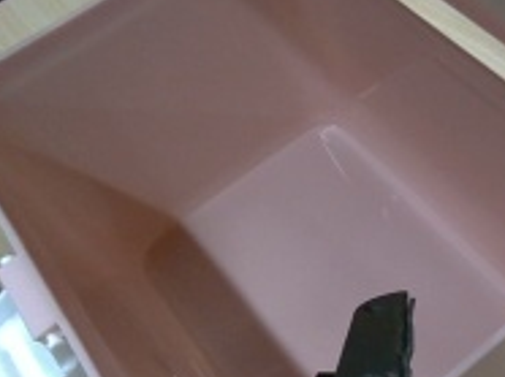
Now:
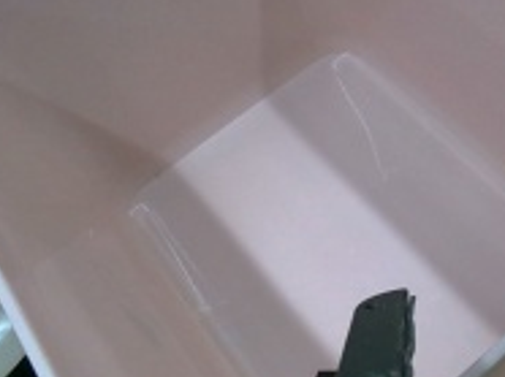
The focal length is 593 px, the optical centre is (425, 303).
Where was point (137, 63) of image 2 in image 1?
[156, 140]
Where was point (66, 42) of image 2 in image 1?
[100, 126]
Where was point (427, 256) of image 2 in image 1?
hidden
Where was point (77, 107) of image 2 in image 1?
[105, 176]
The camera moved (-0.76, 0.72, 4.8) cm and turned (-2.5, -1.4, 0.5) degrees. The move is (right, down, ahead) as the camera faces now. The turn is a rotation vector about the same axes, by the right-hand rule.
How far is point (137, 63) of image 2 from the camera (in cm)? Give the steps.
Match in image 1: (156, 140)
Lens distortion: small
Without the rotation = (156, 140) rotated by (2.5, 1.4, -0.5) degrees = (168, 116)
Shift in y = 116 - 63 = 53 px
Pixels from centre = 116 - 303 = -187 px
Depth = (focal length × move down - pixels from centre × move ahead) / shift = (593 × 0.72 - (-187) × 4.8) / 53 = (426.96 - (-897.6)) / 53 = 1324.56 / 53 = 25.0 cm
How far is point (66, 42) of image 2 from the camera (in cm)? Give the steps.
Match in image 1: (100, 126)
Lens distortion: small
Without the rotation = (100, 126) rotated by (2.5, 1.4, -0.5) degrees = (113, 103)
Shift in y = 103 - 42 = 61 px
Pixels from centre = 103 - 303 = -200 px
Depth = (focal length × move down - pixels from centre × move ahead) / shift = (593 × 0.72 - (-200) × 4.8) / 61 = (426.96 - (-960)) / 61 = 1386.96 / 61 = 22.7 cm
